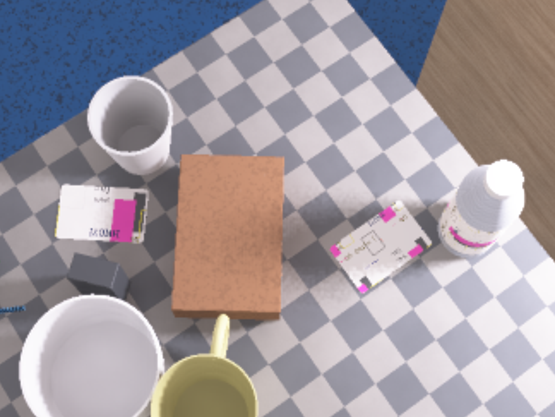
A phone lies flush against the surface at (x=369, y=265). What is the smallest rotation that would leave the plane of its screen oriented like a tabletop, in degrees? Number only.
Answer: 0
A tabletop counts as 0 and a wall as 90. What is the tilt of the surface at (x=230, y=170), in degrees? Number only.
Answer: 0
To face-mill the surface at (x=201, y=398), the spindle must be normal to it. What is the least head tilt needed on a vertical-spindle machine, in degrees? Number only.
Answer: 0
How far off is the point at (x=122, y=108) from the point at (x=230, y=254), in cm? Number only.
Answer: 17.8
